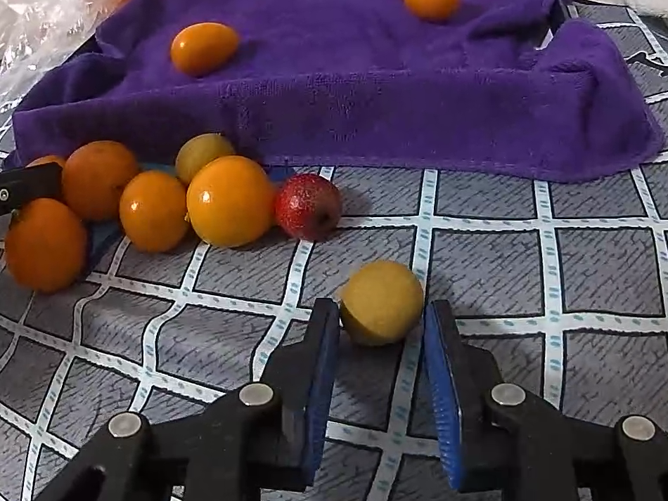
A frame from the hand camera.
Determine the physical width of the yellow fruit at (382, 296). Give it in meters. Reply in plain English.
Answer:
The width of the yellow fruit at (382, 296) is 0.023 m.
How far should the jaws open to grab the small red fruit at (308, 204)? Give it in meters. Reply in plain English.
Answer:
The real-world width of the small red fruit at (308, 204) is close to 0.024 m.
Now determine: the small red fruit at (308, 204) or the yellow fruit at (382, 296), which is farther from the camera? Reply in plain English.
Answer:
Of the small red fruit at (308, 204) and the yellow fruit at (382, 296), the one with the larger depth is the small red fruit.
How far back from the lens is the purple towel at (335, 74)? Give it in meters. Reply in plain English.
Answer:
From the lens, the purple towel at (335, 74) is about 0.160 m away.
